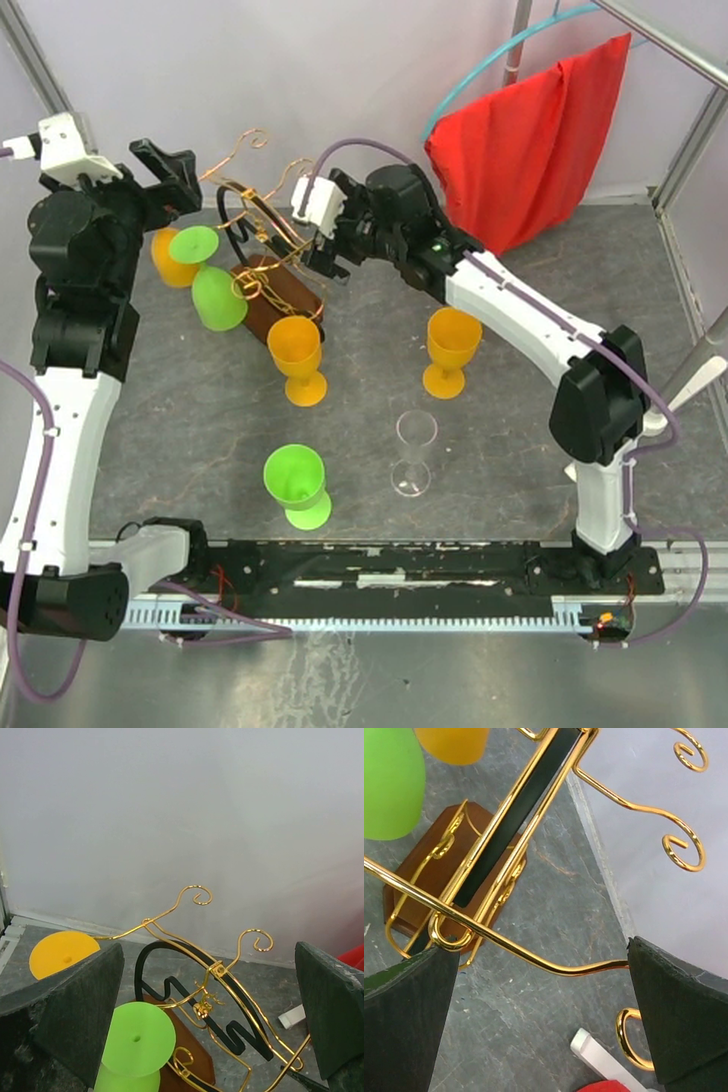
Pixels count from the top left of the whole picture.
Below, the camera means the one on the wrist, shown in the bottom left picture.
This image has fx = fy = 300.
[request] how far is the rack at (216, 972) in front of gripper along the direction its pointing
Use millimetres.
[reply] 81 millimetres.
